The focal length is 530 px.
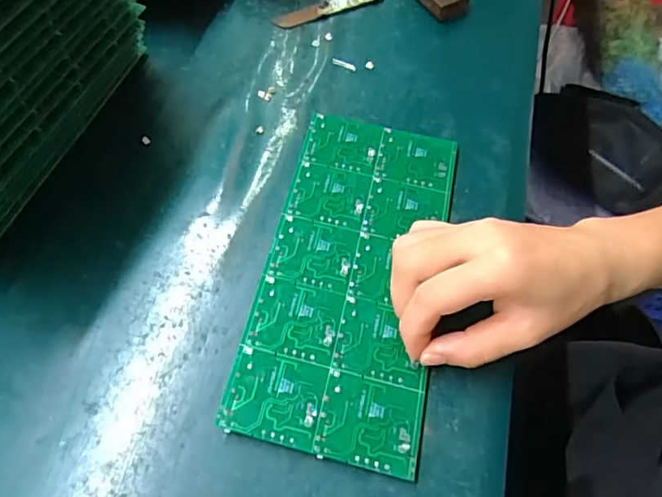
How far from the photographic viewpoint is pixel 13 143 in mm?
318

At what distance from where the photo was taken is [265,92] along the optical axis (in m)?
0.416

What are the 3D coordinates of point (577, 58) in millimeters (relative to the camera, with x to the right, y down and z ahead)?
(436, -341, 939)

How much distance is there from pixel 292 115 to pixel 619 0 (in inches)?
33.20

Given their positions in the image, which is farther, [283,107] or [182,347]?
[283,107]

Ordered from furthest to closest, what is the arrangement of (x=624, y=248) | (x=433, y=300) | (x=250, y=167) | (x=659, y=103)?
(x=659, y=103) → (x=250, y=167) → (x=624, y=248) → (x=433, y=300)

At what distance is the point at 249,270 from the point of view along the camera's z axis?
339 millimetres

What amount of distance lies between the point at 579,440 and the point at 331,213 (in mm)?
259

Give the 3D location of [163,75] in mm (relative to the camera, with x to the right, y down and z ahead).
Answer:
(-141, -146, 427)

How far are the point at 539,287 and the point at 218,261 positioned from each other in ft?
0.634

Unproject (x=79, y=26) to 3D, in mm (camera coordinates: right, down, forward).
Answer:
(-168, -148, 333)

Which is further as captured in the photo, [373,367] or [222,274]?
[222,274]

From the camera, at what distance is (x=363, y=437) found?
0.940ft

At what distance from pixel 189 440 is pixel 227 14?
0.367 m

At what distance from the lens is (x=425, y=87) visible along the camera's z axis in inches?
16.61

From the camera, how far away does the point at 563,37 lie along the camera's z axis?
95.3cm

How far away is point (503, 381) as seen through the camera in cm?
30.4

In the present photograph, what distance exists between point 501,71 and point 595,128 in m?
0.380

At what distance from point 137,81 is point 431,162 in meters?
0.251

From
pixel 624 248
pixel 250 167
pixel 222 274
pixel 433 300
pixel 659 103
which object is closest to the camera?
pixel 433 300

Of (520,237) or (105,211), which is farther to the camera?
(105,211)

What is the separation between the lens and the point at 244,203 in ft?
1.198

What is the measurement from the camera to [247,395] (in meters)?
0.291
